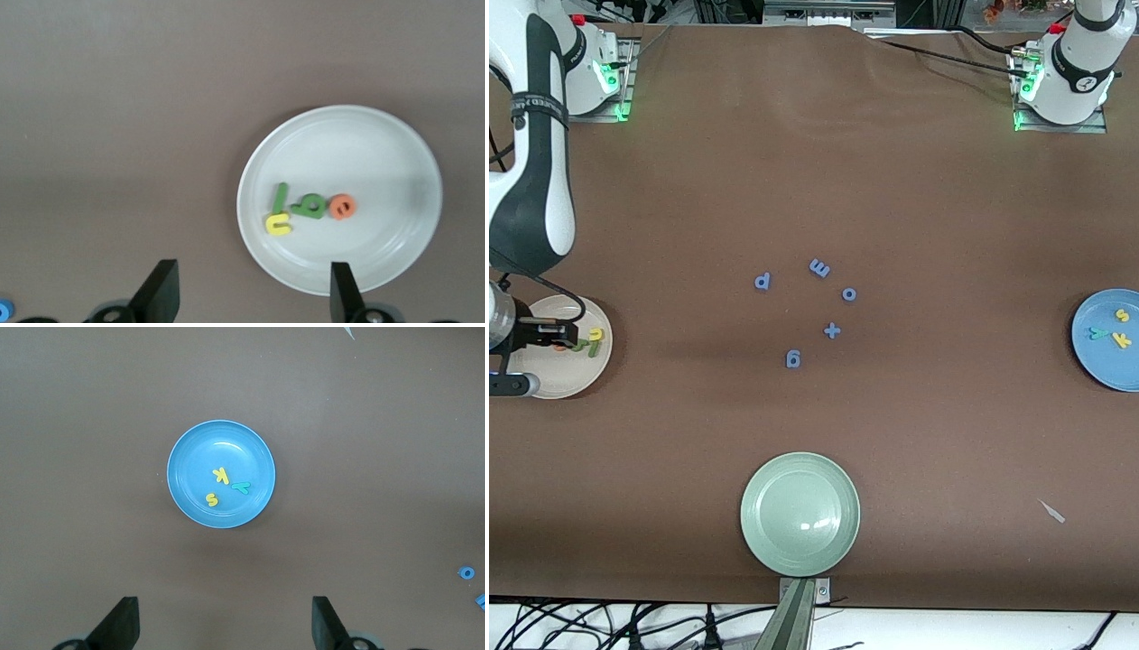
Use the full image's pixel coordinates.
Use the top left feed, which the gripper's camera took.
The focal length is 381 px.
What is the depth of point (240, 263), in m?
0.408
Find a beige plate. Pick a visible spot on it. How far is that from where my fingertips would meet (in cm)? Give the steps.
Where the fingertips would meet: pixel (256, 279), depth ≈ 16.4 cm
Beige plate: pixel (377, 160), depth ≈ 37.9 cm
Forward = object depth - fingertip depth = 37.9 - 16.4 = 21.5 cm
Right of the fingertips ≈ 10.6 cm
Down from the fingertips ≈ -4.1 cm
Straight-line distance = √(forward² + right² + down²) = √(21.5² + 10.6² + (-4.1)²) = 24.3 cm
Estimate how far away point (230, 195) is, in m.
0.390
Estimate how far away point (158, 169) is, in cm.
38.2
